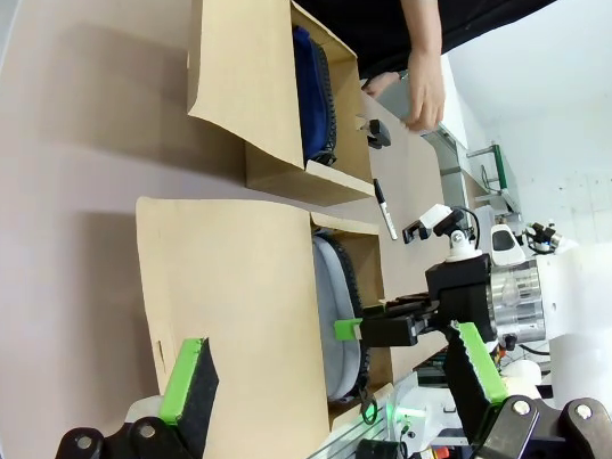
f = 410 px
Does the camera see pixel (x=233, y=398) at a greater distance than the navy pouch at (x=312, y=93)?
Nope
